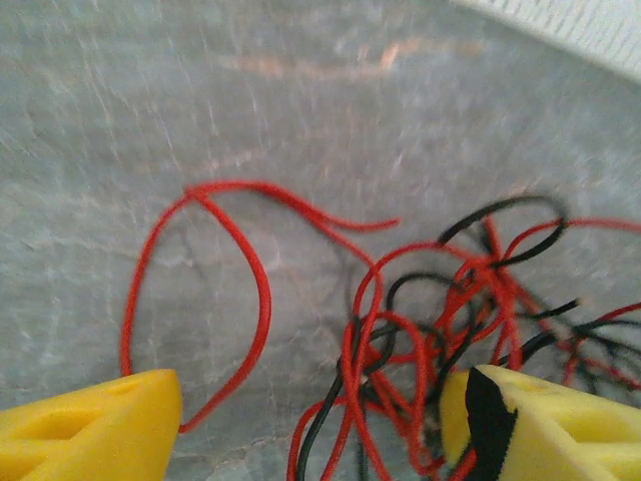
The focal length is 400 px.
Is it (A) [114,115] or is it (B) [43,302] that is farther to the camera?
(A) [114,115]

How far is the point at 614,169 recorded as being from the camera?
0.919ft

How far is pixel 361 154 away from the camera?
209 mm

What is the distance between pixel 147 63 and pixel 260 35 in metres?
0.059

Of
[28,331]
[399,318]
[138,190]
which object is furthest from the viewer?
[399,318]

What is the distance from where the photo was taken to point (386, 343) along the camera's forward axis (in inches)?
7.55

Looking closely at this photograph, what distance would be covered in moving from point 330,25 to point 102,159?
5.55 inches

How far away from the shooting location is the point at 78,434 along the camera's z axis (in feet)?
0.207

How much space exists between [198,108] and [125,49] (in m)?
0.041

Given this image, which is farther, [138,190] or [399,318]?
[399,318]

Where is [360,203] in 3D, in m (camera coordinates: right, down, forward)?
(0.023, -0.019, 0.203)

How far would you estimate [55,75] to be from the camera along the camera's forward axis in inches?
6.48

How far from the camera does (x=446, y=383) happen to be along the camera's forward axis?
0.628 feet

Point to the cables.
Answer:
(422, 332)

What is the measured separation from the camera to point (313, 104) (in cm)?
20.5

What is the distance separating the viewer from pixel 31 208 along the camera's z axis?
15.3 cm

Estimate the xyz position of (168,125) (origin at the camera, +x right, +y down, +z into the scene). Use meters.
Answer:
(-0.066, -0.052, 0.177)

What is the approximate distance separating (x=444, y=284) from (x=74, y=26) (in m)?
0.214
